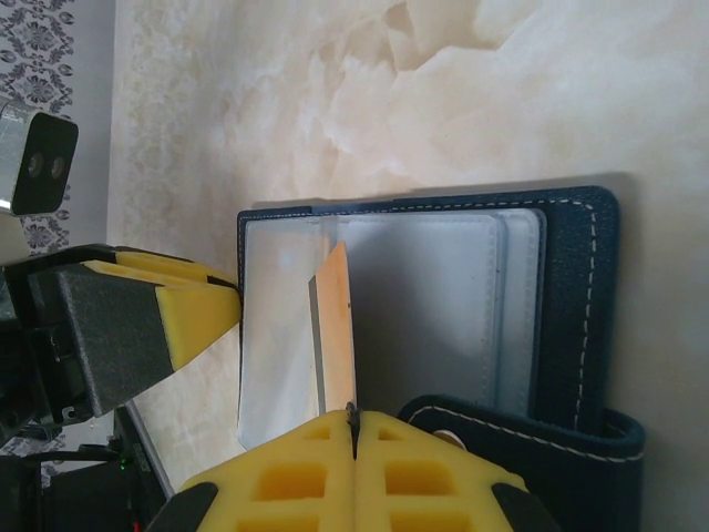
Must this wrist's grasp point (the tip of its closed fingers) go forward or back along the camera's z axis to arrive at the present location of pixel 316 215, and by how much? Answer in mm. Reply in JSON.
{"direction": "forward", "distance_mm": 62}

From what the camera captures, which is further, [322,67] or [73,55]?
[73,55]

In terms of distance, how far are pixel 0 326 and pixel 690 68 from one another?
21.2cm

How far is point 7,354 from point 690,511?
0.654 ft

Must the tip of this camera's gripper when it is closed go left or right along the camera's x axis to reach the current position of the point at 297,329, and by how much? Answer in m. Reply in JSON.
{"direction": "left", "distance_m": 0.022}

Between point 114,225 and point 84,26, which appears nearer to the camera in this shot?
point 114,225

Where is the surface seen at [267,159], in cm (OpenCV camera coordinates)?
(-3.9, -5.0, 19.3)

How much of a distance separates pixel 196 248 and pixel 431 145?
19.2 centimetres

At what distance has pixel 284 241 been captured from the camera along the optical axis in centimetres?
17.1

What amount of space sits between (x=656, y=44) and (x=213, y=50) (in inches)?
9.16

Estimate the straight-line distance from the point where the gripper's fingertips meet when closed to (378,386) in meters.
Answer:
0.04

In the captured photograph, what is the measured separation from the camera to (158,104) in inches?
13.40

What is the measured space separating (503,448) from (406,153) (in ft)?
0.27

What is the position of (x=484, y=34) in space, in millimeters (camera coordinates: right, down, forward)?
(31, -56, 104)

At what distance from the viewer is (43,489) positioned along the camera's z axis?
0.33 meters

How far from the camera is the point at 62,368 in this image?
17.2 centimetres

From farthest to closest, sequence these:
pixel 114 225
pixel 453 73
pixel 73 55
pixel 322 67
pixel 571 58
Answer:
pixel 73 55 → pixel 114 225 → pixel 322 67 → pixel 453 73 → pixel 571 58

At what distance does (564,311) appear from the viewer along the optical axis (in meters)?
0.09

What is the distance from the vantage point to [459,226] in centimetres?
10.6

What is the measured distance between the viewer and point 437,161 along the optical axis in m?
0.12

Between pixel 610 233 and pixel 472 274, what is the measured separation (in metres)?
0.03

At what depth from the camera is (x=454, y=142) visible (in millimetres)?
111

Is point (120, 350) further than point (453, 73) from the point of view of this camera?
Yes

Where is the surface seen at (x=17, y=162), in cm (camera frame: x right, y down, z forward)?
(-12.7, -4.1, 16.2)

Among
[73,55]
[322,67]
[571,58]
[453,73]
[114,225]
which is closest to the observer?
[571,58]

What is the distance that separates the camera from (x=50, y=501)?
12.55 inches

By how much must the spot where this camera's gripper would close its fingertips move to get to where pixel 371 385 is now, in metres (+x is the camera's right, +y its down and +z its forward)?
(0.005, -0.001, 0.038)
